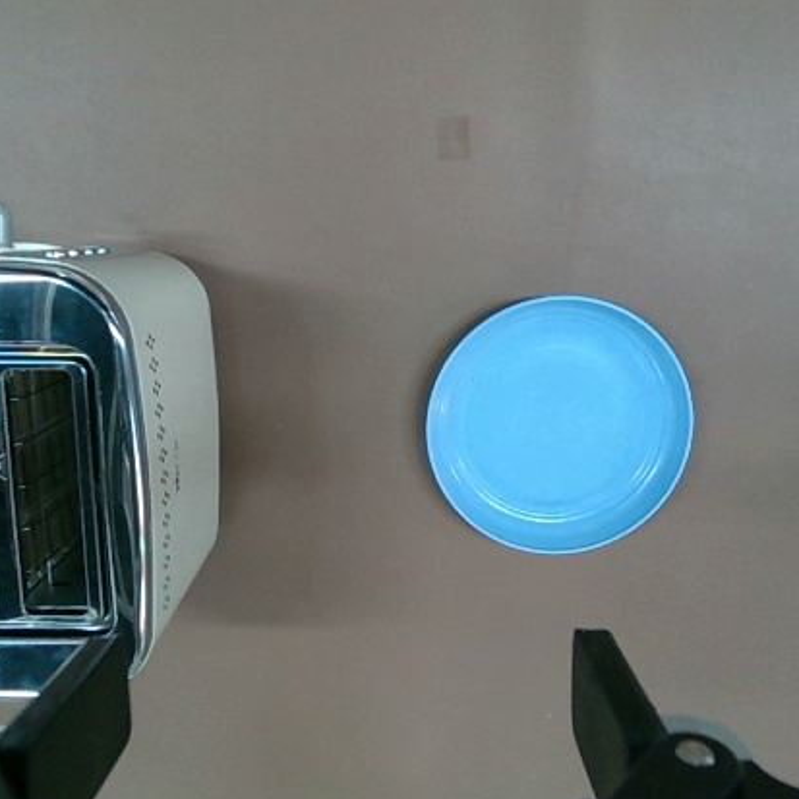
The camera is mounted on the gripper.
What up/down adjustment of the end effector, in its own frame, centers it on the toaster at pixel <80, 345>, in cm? It's 5.2 cm up in the gripper's frame.
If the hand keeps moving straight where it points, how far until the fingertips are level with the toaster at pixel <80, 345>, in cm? Roughly 22.3 cm.
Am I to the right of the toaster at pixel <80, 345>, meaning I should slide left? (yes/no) yes
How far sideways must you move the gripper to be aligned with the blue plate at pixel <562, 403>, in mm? My estimate is 130 mm to the right.
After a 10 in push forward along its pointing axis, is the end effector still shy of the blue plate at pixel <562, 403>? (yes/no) yes
